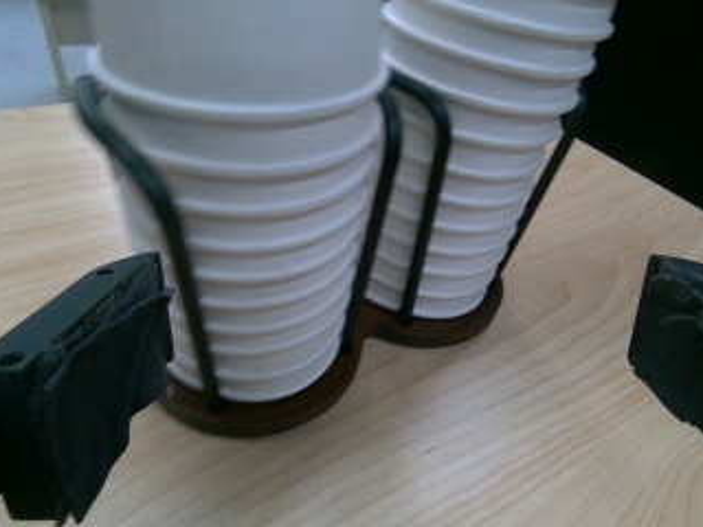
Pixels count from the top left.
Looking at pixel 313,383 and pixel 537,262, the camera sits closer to pixel 313,383.
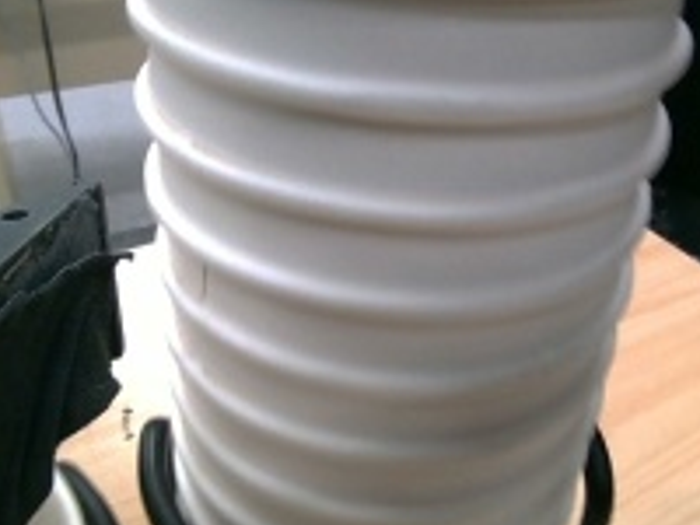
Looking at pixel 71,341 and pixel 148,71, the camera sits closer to pixel 71,341.
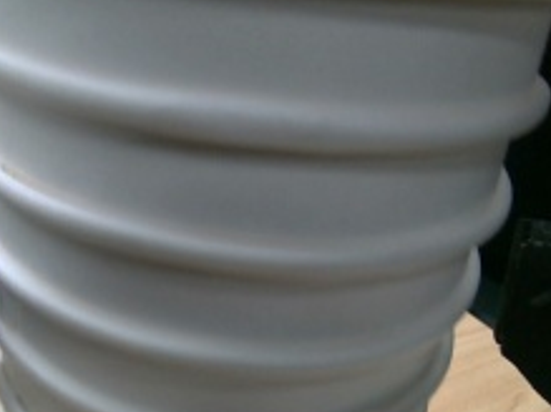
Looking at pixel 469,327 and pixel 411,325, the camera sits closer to pixel 411,325.
